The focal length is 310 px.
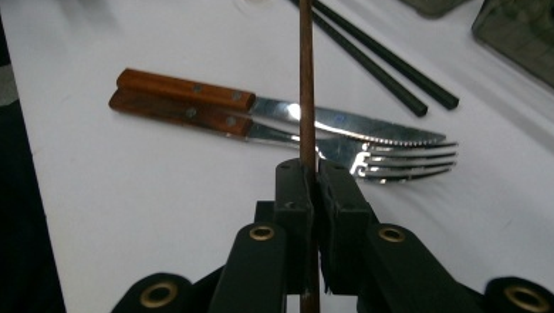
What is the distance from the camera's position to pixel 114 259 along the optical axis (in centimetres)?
15.4

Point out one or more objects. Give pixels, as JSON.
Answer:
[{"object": "thin brown wooden chopstick", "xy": [306, 76]}]

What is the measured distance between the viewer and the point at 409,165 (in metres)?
0.152

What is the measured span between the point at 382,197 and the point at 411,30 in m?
0.121

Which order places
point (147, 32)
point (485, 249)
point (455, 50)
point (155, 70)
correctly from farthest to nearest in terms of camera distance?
1. point (147, 32)
2. point (155, 70)
3. point (455, 50)
4. point (485, 249)

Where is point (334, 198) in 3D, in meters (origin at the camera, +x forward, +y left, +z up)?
(0.077, -0.014, -0.010)

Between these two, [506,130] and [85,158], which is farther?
[85,158]

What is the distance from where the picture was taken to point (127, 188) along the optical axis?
17.4 centimetres

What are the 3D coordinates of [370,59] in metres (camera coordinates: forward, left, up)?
(0.191, -0.058, 0.060)

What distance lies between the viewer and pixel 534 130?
6.11 inches

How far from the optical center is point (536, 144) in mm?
151

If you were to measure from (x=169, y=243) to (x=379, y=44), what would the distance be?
0.170 meters

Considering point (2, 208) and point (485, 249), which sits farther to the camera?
point (2, 208)

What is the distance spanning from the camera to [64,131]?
20.5cm

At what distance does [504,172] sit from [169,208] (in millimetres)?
168

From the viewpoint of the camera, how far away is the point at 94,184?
17.9 cm

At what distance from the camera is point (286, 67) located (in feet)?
0.664

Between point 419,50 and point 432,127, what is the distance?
58 mm
